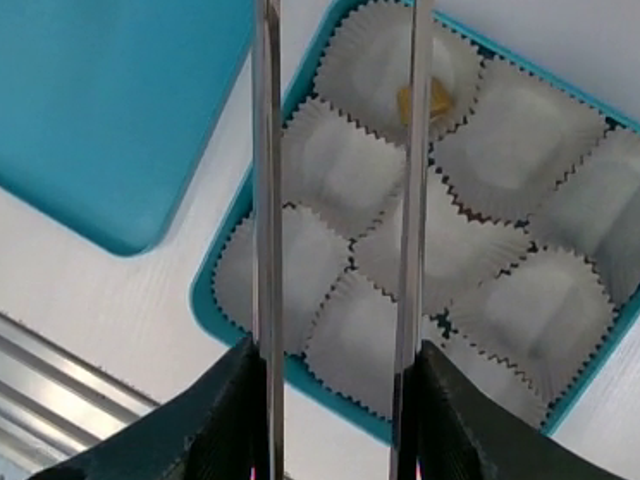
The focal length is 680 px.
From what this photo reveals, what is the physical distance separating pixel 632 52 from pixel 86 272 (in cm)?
32.4

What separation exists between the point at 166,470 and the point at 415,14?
285 millimetres

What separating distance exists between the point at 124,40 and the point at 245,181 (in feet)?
0.353

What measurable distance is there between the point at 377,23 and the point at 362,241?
0.105 m

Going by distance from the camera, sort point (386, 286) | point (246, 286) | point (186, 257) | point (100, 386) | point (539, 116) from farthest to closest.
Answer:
1. point (100, 386)
2. point (186, 257)
3. point (246, 286)
4. point (386, 286)
5. point (539, 116)

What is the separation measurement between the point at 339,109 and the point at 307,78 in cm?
2.3

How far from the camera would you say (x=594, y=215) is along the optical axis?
1.016 feet

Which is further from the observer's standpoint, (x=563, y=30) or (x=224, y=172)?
(x=224, y=172)

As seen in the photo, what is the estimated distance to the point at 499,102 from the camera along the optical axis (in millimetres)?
311

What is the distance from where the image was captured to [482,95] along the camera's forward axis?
31.1 cm

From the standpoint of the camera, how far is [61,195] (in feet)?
1.336

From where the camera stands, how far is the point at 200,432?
0.089 meters

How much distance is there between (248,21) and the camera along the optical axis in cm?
36.0

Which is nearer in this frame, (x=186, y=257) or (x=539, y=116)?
(x=539, y=116)

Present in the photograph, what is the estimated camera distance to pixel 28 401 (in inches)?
17.35

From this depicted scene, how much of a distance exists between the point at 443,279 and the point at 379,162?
6.5 centimetres

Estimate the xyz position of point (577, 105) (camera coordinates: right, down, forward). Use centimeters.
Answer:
(11.6, -6.1, 30.1)

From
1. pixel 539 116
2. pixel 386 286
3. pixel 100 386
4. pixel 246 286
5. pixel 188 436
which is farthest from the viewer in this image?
pixel 100 386

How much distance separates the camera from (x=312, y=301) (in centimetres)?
35.3

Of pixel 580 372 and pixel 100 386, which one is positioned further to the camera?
pixel 100 386

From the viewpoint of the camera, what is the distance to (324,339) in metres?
0.354

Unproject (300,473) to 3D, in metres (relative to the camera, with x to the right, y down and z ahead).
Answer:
(-0.012, 0.141, 0.400)

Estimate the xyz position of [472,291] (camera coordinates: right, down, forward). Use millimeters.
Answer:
(74, 25, 326)
